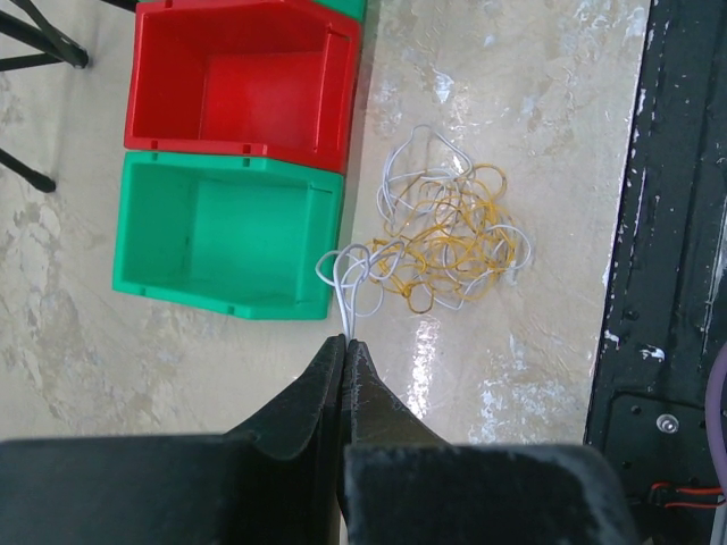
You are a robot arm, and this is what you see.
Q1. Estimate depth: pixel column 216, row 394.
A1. 438 millimetres

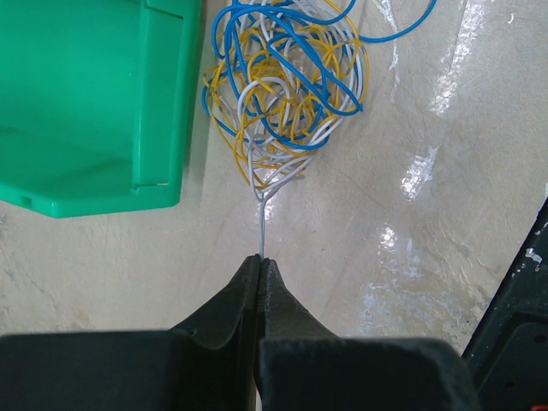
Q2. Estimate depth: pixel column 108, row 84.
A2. 218 millimetres

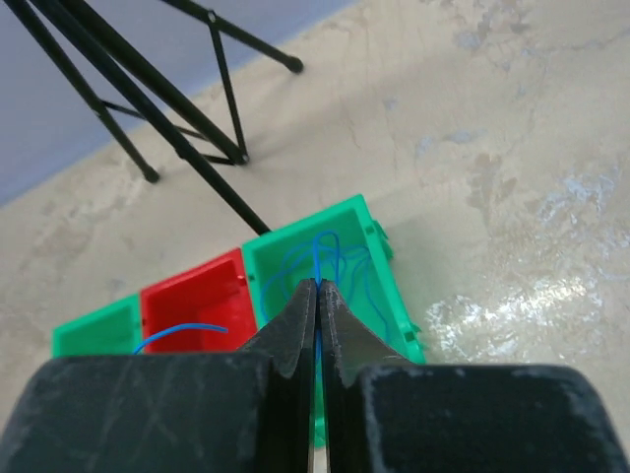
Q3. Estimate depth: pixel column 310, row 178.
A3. 445 millimetres

